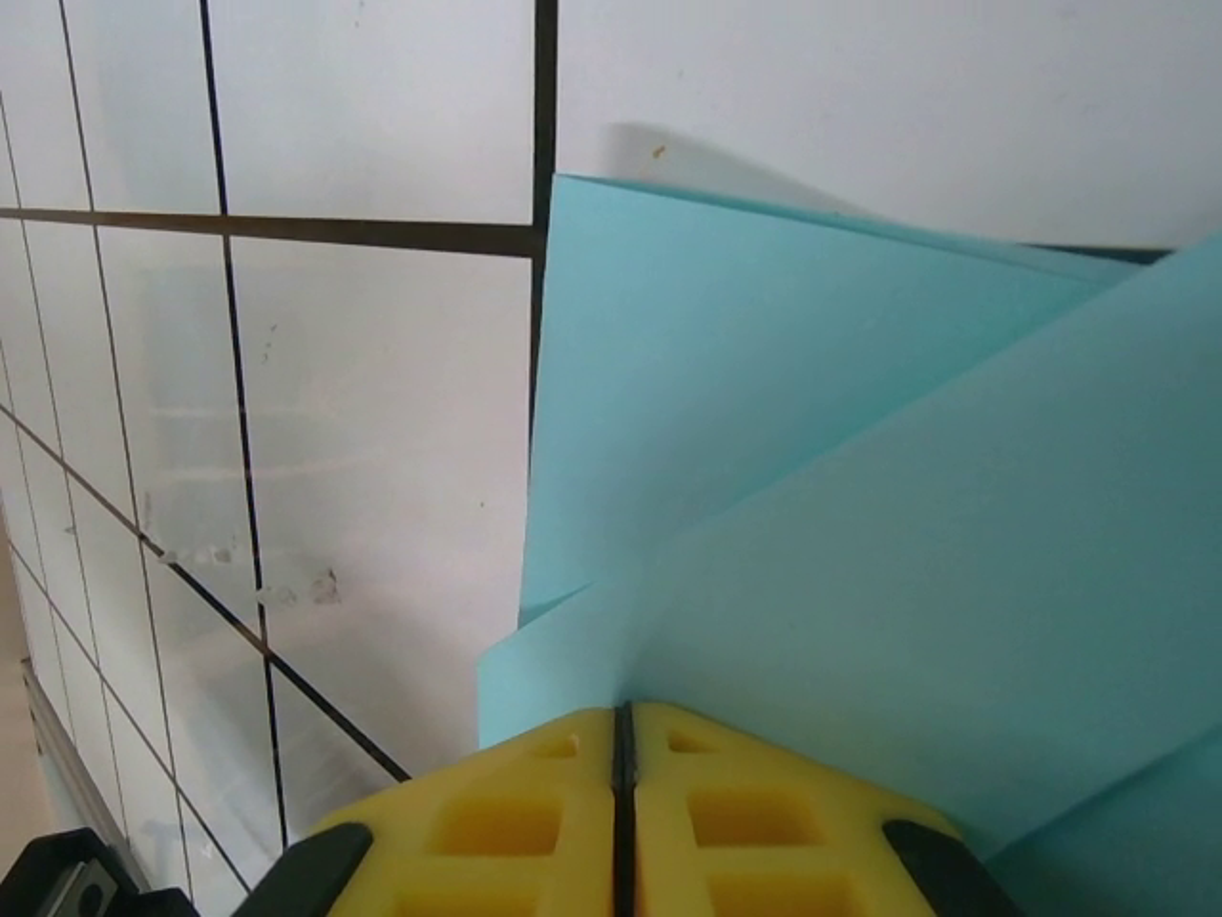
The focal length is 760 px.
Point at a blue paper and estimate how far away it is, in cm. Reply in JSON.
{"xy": [965, 610], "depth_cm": 6.1}
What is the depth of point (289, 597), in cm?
16.9
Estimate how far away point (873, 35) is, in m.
0.06
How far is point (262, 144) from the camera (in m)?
0.14
